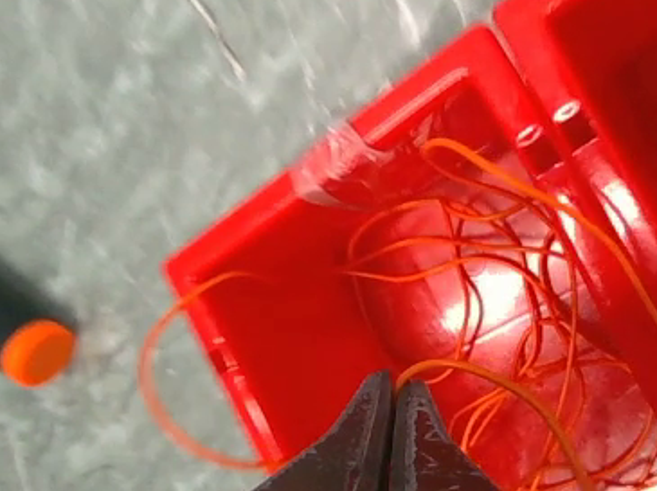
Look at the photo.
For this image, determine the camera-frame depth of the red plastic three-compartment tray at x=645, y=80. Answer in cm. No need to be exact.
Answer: 22
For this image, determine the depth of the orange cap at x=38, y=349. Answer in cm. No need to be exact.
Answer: 32
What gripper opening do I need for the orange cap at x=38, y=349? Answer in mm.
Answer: 32
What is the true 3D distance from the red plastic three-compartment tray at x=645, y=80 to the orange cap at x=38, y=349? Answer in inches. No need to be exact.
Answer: 11
